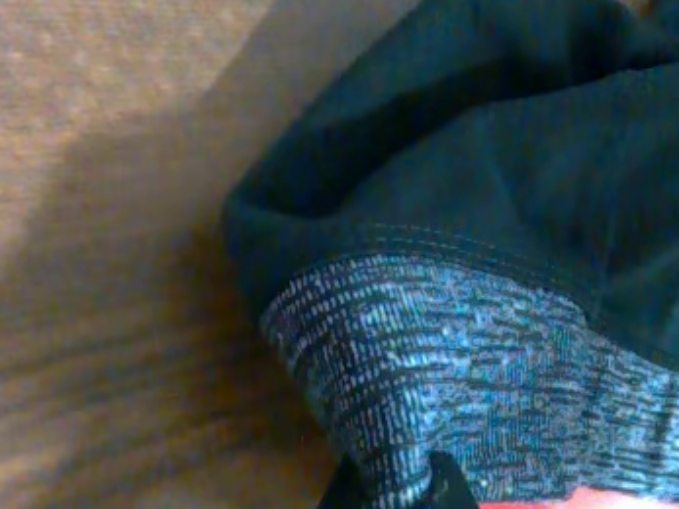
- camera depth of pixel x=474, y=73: 16 centimetres.
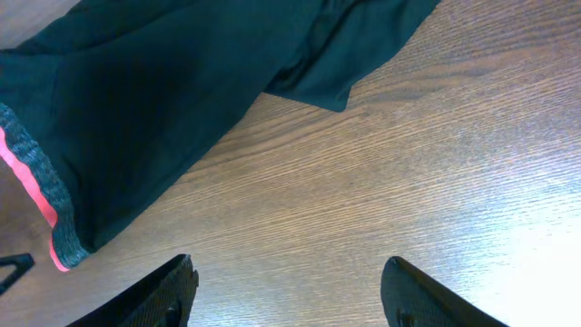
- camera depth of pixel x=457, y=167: 24 centimetres.
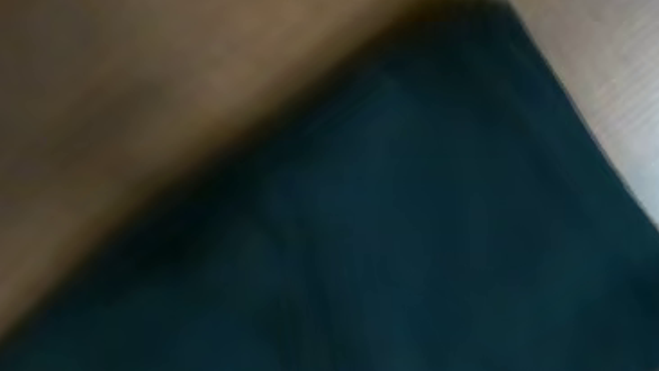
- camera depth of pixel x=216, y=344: 19 centimetres.
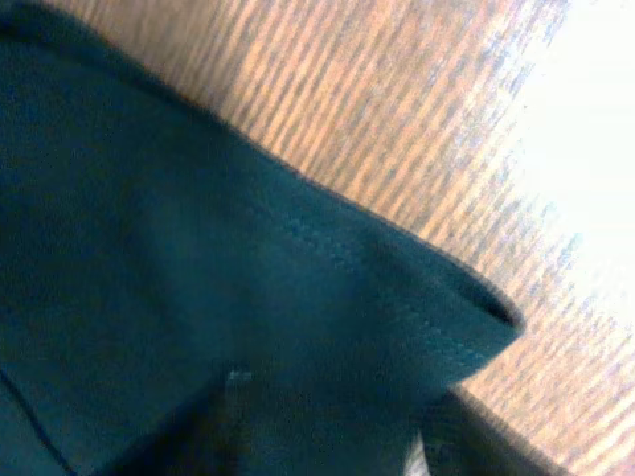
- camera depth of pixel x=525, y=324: 9 centimetres.
